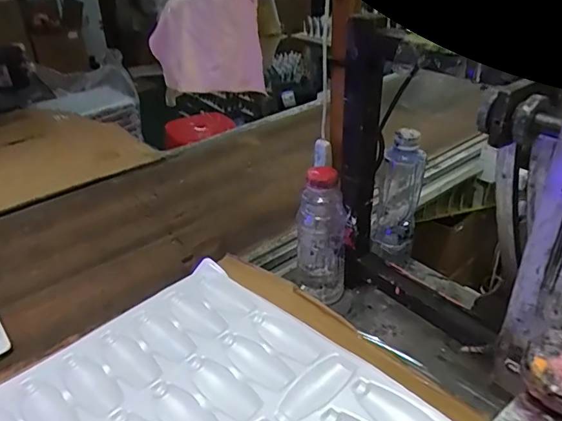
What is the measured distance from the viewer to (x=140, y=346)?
0.60m

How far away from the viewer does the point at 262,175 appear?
1.12m

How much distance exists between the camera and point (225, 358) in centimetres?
58.9

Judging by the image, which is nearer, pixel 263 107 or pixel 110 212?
pixel 110 212

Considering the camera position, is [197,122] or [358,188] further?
[197,122]

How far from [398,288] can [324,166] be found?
185 millimetres

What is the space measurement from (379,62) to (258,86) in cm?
13.9

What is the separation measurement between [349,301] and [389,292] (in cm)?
6.6

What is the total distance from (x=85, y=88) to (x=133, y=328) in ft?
6.19

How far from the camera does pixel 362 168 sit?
24.04 inches

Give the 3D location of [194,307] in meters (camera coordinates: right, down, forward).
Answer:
(-0.118, 0.132, 0.657)

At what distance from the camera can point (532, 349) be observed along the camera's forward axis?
0.18 meters

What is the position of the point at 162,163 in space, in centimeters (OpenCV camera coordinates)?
(-29.0, -11.6, 117.6)

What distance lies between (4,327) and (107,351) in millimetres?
233

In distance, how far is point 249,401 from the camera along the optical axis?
1.729ft

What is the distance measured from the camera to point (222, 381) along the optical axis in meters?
0.56

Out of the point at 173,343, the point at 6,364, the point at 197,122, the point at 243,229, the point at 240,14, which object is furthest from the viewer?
the point at 197,122

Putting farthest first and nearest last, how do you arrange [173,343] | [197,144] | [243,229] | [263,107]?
[263,107]
[197,144]
[243,229]
[173,343]

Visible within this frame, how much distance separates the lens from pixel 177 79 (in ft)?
1.88

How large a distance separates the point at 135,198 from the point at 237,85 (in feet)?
1.79

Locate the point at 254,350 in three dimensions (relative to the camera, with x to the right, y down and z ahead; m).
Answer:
(-0.032, 0.174, 0.598)

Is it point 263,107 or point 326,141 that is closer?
point 326,141

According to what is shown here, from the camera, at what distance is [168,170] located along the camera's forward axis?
3.738ft
